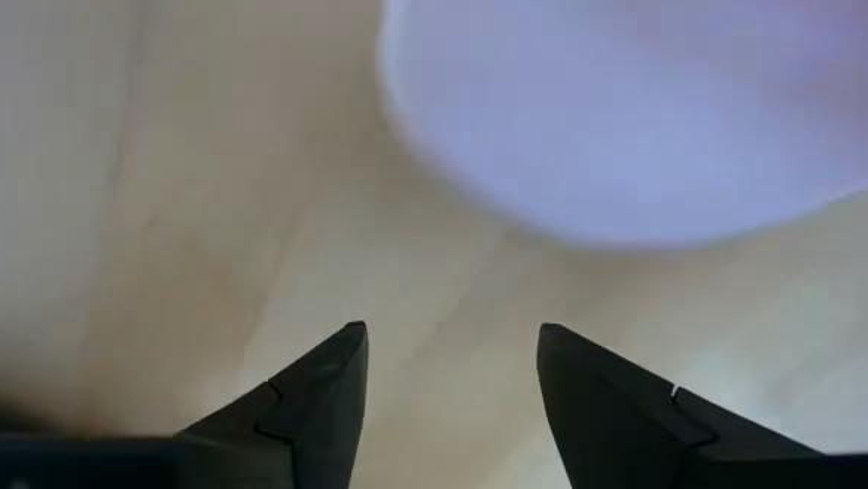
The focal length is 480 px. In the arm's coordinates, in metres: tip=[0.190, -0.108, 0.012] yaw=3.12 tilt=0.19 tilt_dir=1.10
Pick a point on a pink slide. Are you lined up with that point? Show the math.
Pink slide: at (648, 115)
Going straight down, the gripper lands at: (448, 288)
Offset right in the picture ~ 0.040 m
Offset up in the picture ~ 0.048 m
Picture right, in the arm's axes = (cos(yaw), sin(yaw)) = (cos(3.12), sin(3.12)) = (-1.000, 0.022)
Picture up, in the arm's axes = (-sin(yaw), cos(yaw)) = (-0.022, -1.000)
Move = offset right * picture right + offset up * picture up = 0.040 * (-1.000, 0.022) + 0.048 * (-0.022, -1.000) = (-0.041, -0.047) m
Target = tip + move = (0.190, -0.108) + (-0.041, -0.047) = (0.149, -0.155) m
Length of the move = sqrt((-0.041)**2 + (-0.047)**2) = 0.062 m
Lined up (within 0.02 m)? 0.062 >= 0.02, so no
